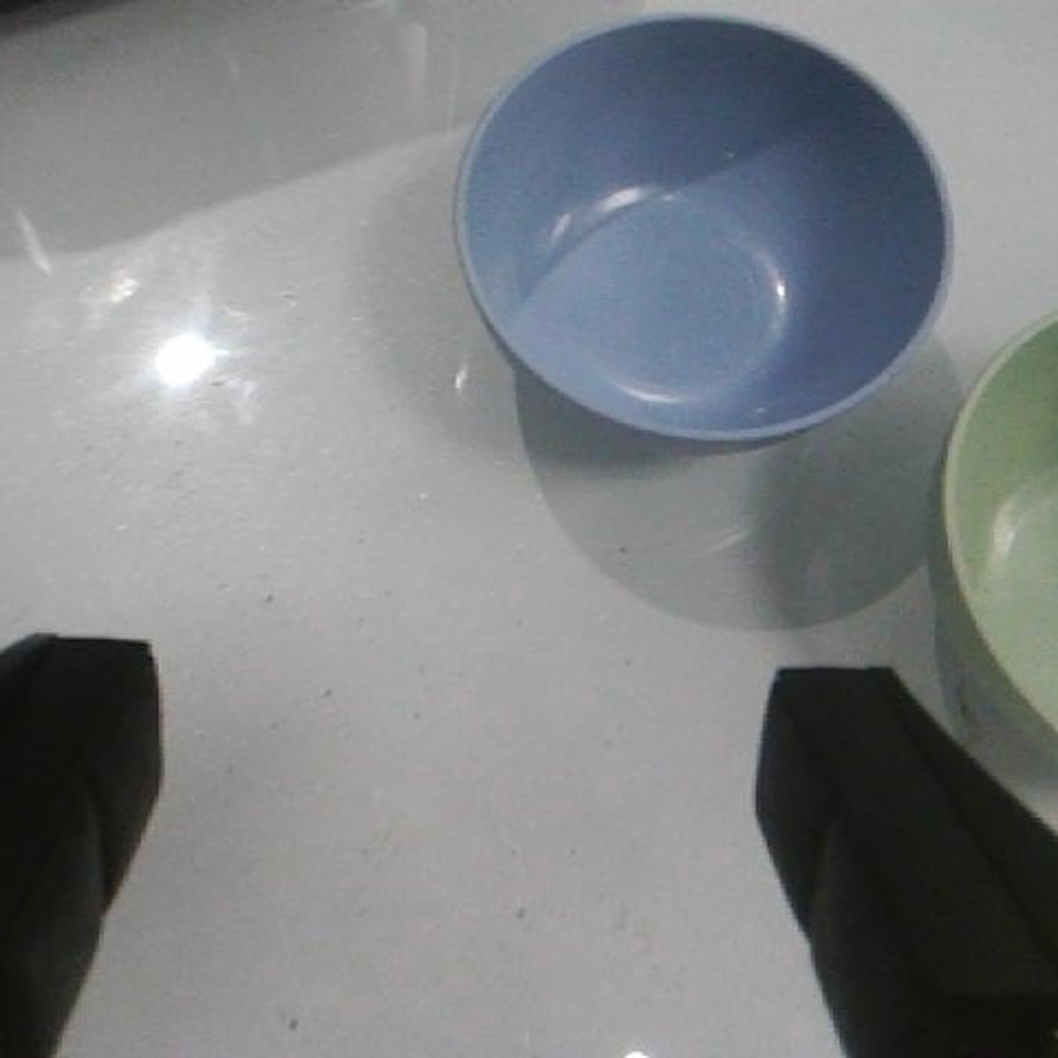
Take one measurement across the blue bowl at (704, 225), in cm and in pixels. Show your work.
Real size ≈ 13.4 cm
Edges: (458, 187), (945, 268)
Size in pixels = sqrt((945 - 458)^2 + (268 - 187)^2) = 494 px
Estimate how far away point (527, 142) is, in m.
0.322
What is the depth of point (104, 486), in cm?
32.8
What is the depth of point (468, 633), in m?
0.312
